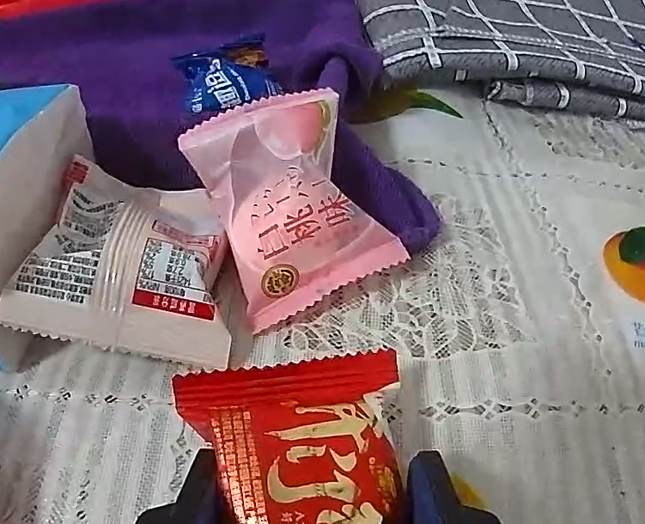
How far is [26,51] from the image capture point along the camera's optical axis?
1.146ft

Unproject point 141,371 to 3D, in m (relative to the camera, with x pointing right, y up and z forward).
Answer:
(-0.053, -0.031, 0.146)

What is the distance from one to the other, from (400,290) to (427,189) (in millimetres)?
60

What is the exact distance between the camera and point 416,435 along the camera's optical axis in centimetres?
13.1

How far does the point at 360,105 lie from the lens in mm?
259

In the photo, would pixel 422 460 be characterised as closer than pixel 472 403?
Yes

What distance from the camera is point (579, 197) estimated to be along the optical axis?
214 mm

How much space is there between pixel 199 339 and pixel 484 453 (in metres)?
0.084

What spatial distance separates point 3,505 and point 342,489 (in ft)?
0.307

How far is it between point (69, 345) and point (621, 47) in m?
0.359

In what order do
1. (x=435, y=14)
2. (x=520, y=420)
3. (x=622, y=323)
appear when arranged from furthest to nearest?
(x=435, y=14) > (x=622, y=323) > (x=520, y=420)

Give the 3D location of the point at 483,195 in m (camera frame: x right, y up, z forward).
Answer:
(0.066, 0.028, 0.211)

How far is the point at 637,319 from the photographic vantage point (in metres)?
0.161

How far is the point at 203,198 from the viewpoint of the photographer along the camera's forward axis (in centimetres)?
18.8

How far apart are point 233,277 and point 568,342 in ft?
0.361

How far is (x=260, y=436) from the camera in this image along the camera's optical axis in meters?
0.102

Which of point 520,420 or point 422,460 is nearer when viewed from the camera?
point 422,460

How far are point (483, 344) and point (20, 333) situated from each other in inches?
5.66

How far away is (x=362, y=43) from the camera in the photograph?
0.259 m

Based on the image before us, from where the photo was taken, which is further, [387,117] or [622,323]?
[387,117]

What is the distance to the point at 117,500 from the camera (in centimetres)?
11.6

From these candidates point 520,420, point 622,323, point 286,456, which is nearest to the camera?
point 286,456

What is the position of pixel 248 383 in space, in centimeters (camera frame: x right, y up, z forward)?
(-1.6, -2.6, 11.0)
